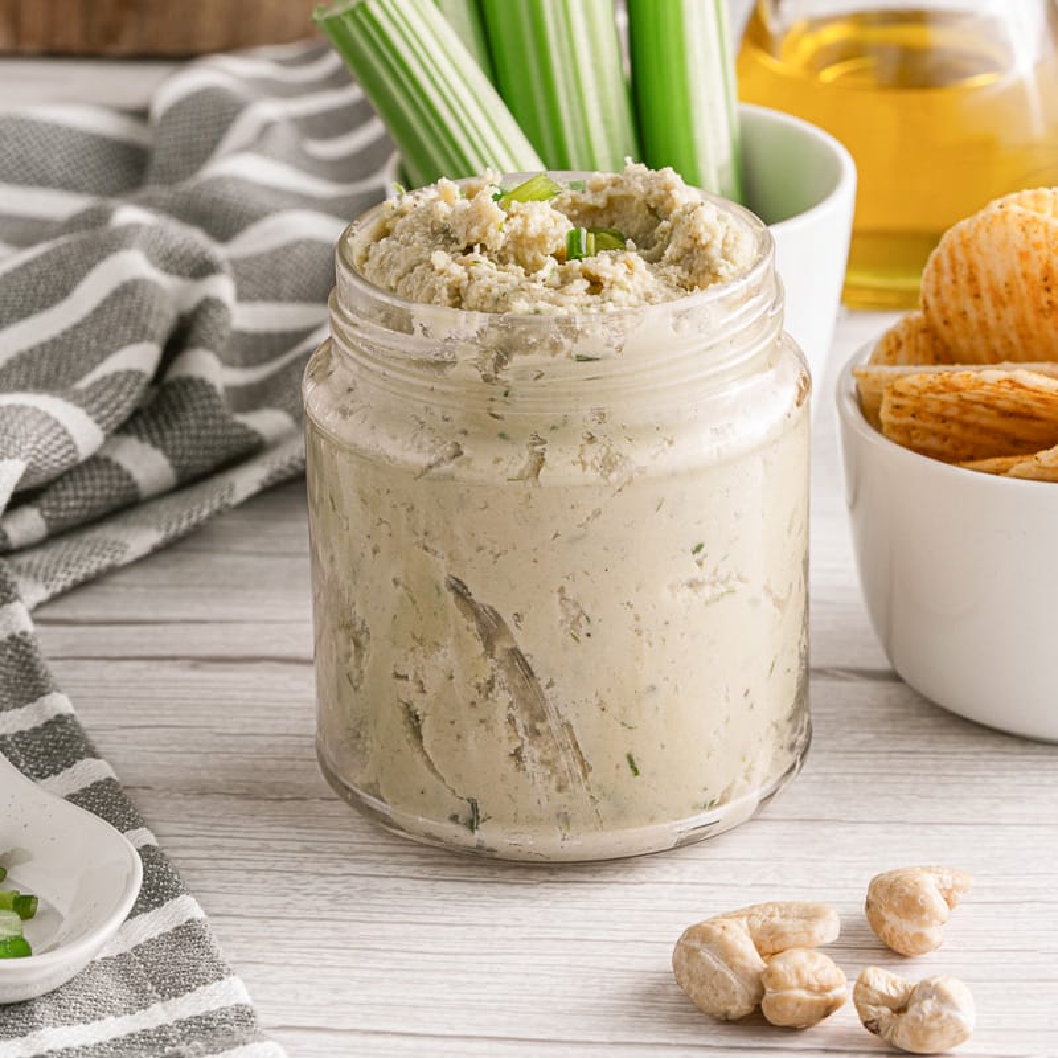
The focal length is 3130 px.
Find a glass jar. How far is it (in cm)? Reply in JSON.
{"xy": [561, 564], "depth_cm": 46.8}
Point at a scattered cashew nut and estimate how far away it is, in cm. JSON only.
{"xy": [745, 952], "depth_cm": 46.1}
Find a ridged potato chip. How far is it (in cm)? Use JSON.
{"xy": [1001, 413], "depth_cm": 50.8}
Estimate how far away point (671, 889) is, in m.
0.493
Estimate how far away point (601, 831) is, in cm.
48.6
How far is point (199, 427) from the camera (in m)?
0.614
